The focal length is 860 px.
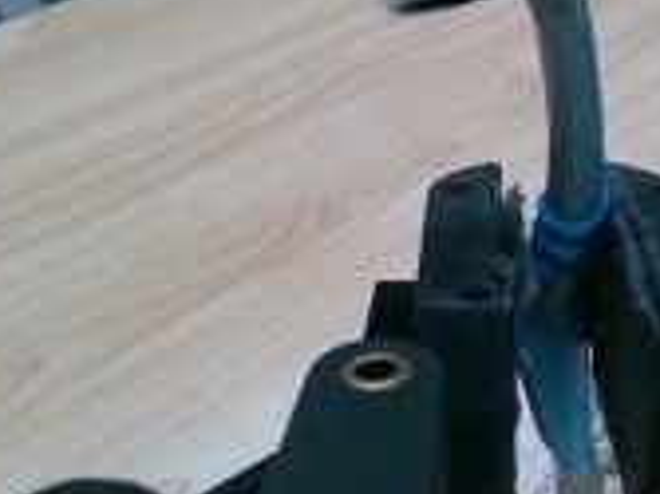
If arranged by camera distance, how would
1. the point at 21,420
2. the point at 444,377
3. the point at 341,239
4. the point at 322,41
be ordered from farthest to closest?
the point at 322,41 → the point at 341,239 → the point at 21,420 → the point at 444,377

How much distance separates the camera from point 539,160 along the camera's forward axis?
1.062 ft

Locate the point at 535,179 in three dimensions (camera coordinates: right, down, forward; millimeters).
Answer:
(78, -25, 317)

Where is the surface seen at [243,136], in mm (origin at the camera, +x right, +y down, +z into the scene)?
(-33, -44, 344)

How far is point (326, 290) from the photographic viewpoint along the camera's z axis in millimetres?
295

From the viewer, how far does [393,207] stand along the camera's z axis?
0.315 metres

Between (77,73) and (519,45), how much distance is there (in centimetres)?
18.8

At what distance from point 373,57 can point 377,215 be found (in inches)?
3.49

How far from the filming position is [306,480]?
62 millimetres

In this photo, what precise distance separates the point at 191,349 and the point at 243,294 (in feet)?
0.082

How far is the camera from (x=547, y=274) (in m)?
0.096

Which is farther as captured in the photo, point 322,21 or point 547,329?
point 322,21

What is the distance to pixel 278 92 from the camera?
1.172ft

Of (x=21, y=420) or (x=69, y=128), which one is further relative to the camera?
(x=69, y=128)

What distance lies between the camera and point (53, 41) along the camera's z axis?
1.266ft

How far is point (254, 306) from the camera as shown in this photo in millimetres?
294

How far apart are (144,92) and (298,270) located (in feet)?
0.374

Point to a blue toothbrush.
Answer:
(575, 88)
